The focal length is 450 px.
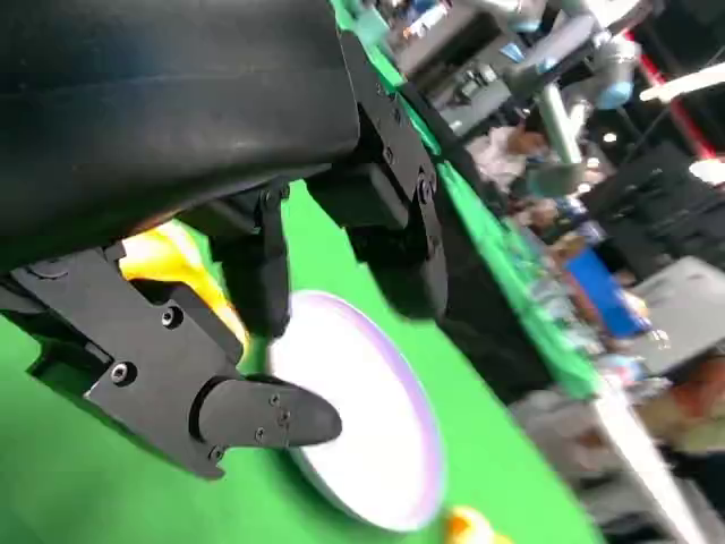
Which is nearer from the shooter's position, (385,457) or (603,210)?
(385,457)

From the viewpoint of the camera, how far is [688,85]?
14.015 feet

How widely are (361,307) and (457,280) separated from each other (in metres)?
0.62

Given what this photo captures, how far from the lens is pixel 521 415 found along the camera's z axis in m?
1.17

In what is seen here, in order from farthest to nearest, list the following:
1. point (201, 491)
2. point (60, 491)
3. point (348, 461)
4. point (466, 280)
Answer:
point (466, 280), point (348, 461), point (201, 491), point (60, 491)

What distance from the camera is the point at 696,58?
4.22 meters

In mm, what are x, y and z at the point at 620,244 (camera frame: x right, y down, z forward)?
(1408, -166, 2482)

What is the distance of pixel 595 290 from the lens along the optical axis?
3.801 feet

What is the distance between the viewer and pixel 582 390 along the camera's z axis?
109.1cm

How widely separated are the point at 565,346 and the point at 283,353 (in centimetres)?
96.5

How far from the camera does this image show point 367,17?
44.76 inches

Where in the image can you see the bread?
(182, 278)

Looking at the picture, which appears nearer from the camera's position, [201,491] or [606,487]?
[201,491]

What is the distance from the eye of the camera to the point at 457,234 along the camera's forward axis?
105.3cm

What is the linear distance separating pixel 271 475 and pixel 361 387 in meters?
0.14

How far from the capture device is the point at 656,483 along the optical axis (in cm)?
131.5

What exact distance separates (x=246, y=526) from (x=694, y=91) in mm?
5505

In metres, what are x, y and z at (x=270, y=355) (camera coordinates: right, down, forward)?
(-0.067, 0.056, 0.305)

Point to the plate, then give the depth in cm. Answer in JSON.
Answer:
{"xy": [368, 435], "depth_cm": 36.2}
